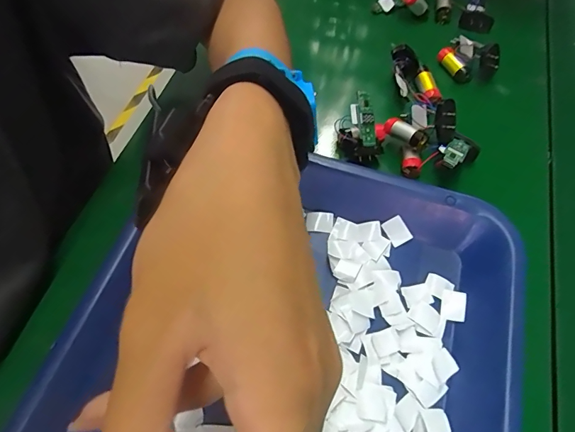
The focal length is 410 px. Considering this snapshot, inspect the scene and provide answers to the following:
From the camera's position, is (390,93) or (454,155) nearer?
(454,155)

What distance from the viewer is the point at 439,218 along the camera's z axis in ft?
0.957

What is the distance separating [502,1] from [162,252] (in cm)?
46.2

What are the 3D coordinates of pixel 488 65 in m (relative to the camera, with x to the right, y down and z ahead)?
(0.186, -0.139, 0.370)

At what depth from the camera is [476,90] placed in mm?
386

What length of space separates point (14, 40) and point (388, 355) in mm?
280

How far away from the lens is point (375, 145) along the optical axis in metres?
0.325

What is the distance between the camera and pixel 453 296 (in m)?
0.277

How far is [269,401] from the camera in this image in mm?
106

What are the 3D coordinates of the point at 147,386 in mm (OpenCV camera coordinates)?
(-41, 50, 126)

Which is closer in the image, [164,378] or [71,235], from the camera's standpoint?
[164,378]

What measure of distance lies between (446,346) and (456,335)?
1.2cm

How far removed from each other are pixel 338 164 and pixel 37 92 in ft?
0.642

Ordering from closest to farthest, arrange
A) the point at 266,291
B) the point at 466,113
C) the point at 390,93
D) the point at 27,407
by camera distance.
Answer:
1. the point at 266,291
2. the point at 27,407
3. the point at 466,113
4. the point at 390,93

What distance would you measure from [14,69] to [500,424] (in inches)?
12.64

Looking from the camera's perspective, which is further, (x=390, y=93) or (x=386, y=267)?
(x=390, y=93)

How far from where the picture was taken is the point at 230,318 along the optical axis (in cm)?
11.5

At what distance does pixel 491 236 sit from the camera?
27.9 centimetres

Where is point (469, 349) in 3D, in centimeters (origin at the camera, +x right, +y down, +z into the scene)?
(11.6, 8.4, 26.3)

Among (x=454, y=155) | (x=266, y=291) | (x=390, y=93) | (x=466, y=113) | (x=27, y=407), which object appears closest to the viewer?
(x=266, y=291)

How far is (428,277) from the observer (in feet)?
0.945

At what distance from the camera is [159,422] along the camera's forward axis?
12.7 centimetres

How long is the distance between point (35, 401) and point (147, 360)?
0.137m
